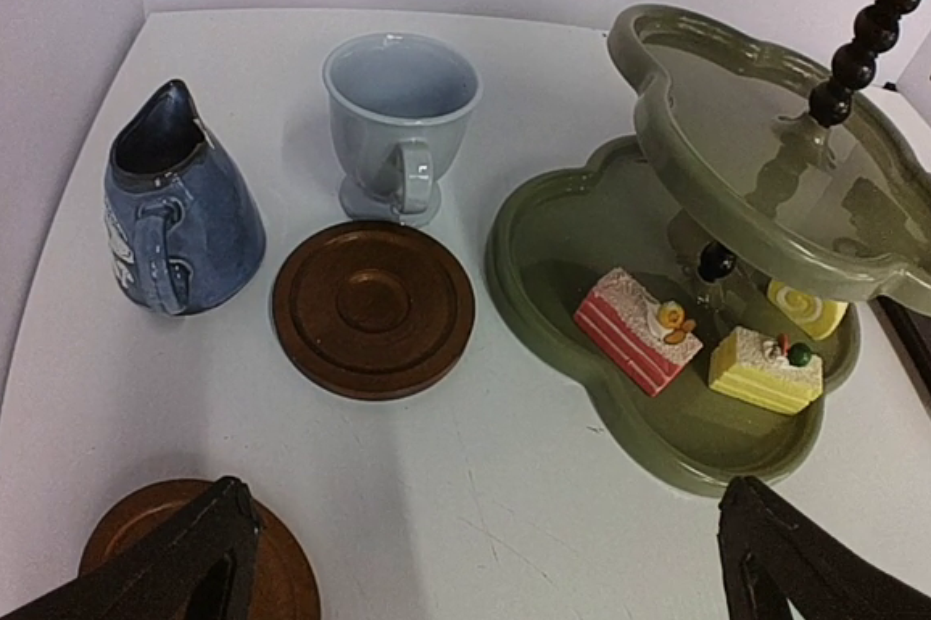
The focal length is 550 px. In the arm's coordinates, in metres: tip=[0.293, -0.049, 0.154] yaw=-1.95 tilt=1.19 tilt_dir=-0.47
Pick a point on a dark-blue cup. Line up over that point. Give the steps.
Dark-blue cup: pixel (182, 219)
Going straight down, the gripper lands at: (416, 586)
Offset right in the picture ≈ -0.129 m
Offset up in the picture ≈ 0.135 m
Picture right, in the arm's axes = (cos(yaw), sin(yaw)) = (cos(-1.95), sin(-1.95)) = (-0.370, -0.929)
Picture up, in the arm's axes = (-sin(yaw), cos(yaw)) = (0.929, -0.370)
Move = offset right × picture right + offset up × picture up = -0.129 × (-0.370, -0.929) + 0.135 × (0.929, -0.370) = (0.173, 0.070) m
New position = tip + move = (0.293, -0.049) + (0.173, 0.070) = (0.466, 0.021) m
Length of the move = √(0.173² + 0.070²) = 0.187 m
Lined up to begin with (within 0.02 m)? 0.187 ≥ 0.02, so no
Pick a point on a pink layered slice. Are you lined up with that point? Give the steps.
Pink layered slice: pixel (612, 311)
Going straight down, the gripper lands at: (416, 586)
Offset right in the picture ≈ 0.092 m
Offset up in the picture ≈ 0.140 m
Picture right, in the arm's axes = (cos(yaw), sin(yaw)) = (cos(-1.95), sin(-1.95)) = (-0.370, -0.929)
Picture up, in the arm's axes = (-sin(yaw), cos(yaw)) = (0.929, -0.370)
Move = offset right × picture right + offset up × picture up = 0.092 × (-0.370, -0.929) + 0.140 × (0.929, -0.370) = (0.096, -0.137) m
New position = tip + move = (0.293, -0.049) + (0.096, -0.137) = (0.389, -0.186) m
Length of the move = √(0.096² + (-0.137)²) = 0.167 m
Lined up (within 0.02 m)? 0.167 ≥ 0.02, so no
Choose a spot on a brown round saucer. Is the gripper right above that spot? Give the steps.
Brown round saucer: pixel (372, 303)
Going straight down, the gripper lands at: (416, 586)
Offset right in the picture ≈ -0.035 m
Offset up in the picture ≈ 0.143 m
Picture right, in the arm's axes = (cos(yaw), sin(yaw)) = (cos(-1.95), sin(-1.95)) = (-0.370, -0.929)
Picture up, in the arm's axes = (-sin(yaw), cos(yaw)) = (0.929, -0.370)
Move = offset right × picture right + offset up × picture up = -0.035 × (-0.370, -0.929) + 0.143 × (0.929, -0.370) = (0.146, -0.020) m
New position = tip + move = (0.293, -0.049) + (0.146, -0.020) = (0.439, -0.069) m
Length of the move = √(0.146² + (-0.020)²) = 0.147 m
Lined up (within 0.02 m)? 0.147 ≥ 0.02, so no
